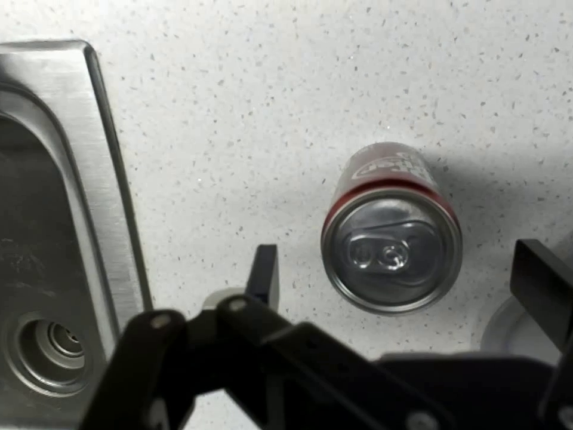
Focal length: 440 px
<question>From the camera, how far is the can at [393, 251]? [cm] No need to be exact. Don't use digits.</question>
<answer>seventeen centimetres</answer>
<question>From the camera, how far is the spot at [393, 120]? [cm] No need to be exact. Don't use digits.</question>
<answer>twenty-five centimetres</answer>
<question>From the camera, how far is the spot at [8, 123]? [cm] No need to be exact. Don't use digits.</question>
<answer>thirty-one centimetres</answer>
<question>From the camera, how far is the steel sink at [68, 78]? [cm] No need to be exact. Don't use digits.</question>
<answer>twenty-eight centimetres</answer>
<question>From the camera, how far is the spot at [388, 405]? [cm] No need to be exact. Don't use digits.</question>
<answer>seven centimetres</answer>
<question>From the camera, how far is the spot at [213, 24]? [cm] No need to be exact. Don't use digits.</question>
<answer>twenty-six centimetres</answer>
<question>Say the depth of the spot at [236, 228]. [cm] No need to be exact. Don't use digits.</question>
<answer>twenty-nine centimetres</answer>
